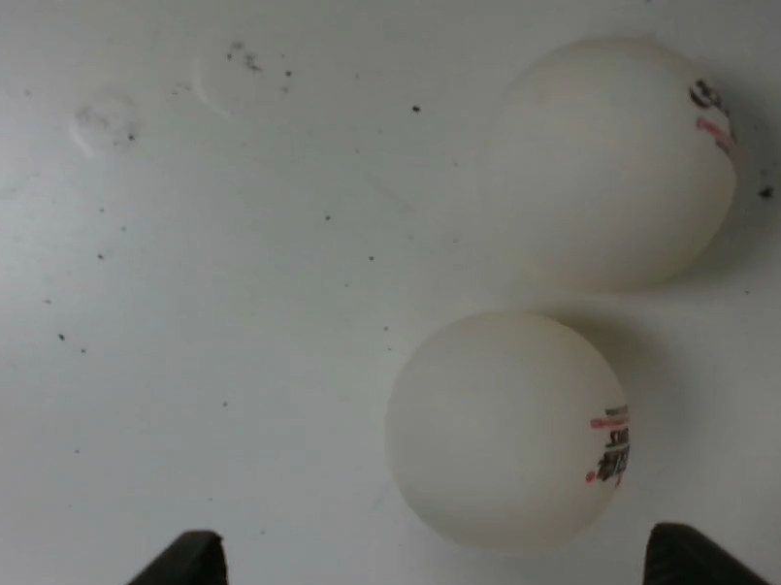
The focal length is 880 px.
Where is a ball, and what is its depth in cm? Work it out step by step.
Position in the image: (505, 428)
Endpoints: (507, 313), (507, 551)
Size in the image = 551 - 313 = 238 px
True size ≈ 3.9 cm
Depth = focal length * true size / size in the image = 880 * 3.9 / 238 = 14.4 cm
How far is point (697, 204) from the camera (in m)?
0.130
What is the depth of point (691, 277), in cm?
16.4
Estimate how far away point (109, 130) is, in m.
0.167
